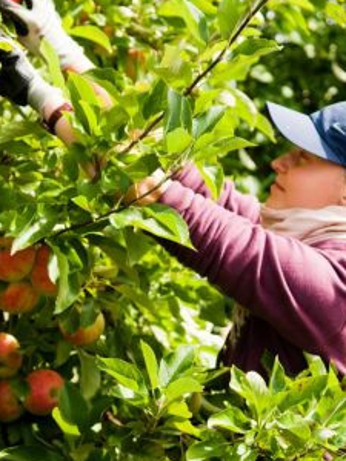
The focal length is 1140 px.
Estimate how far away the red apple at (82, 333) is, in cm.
184.7
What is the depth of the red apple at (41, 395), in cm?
185.7
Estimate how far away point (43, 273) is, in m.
1.63
